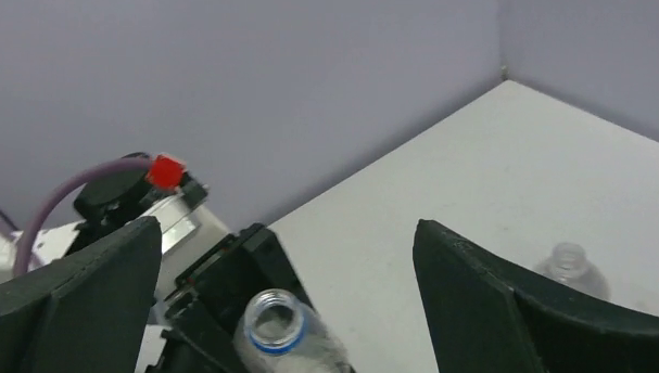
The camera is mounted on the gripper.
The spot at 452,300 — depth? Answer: I'd estimate 11.8 centimetres.
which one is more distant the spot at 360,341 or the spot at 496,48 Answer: It's the spot at 496,48.
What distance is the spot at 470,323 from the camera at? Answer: I'd estimate 10.6 centimetres.
